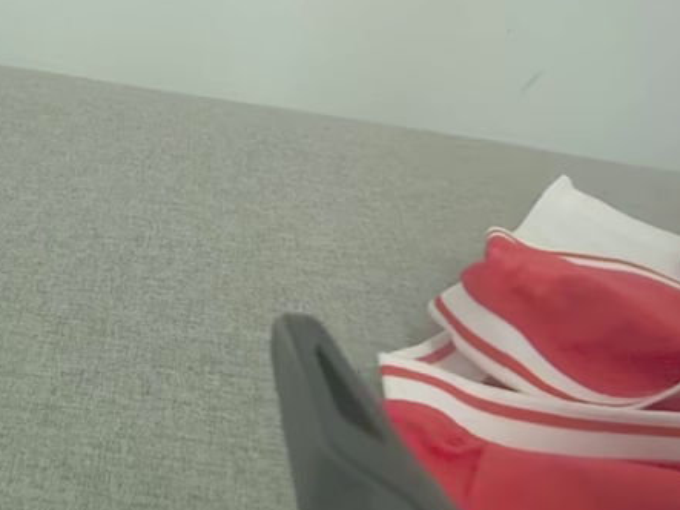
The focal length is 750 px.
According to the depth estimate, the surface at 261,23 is 23 inches from the camera.
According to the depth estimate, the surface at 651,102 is 27 inches from the camera.
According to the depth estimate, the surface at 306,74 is 24 inches from the camera.
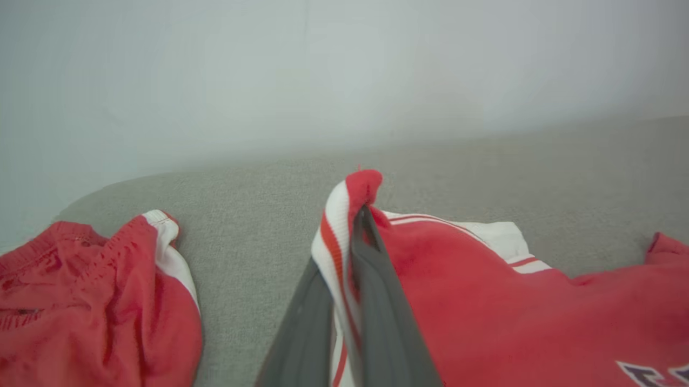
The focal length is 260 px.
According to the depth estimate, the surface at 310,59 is 14 inches from the camera.
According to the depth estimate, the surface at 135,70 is 13 inches from the camera.
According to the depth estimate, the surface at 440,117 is 18 inches from the camera.
